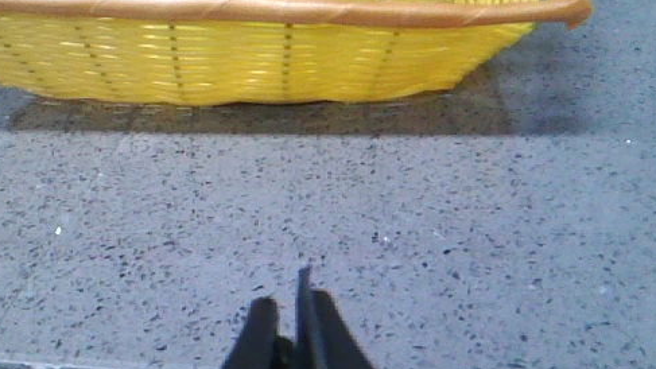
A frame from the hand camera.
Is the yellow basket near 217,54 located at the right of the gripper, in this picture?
No
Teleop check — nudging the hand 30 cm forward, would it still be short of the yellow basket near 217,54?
No
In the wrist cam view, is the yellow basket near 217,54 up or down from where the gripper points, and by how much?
1.7 cm up
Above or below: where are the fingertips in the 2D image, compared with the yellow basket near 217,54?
Below
